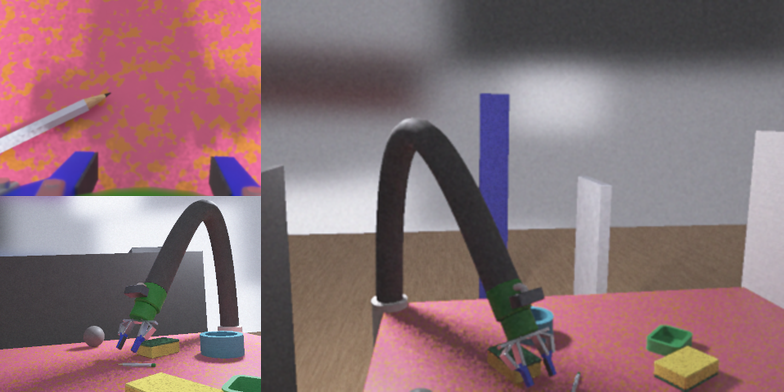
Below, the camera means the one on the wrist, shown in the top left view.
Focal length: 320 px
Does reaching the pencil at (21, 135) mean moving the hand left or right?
Left

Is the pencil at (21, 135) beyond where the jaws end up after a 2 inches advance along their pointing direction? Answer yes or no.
No

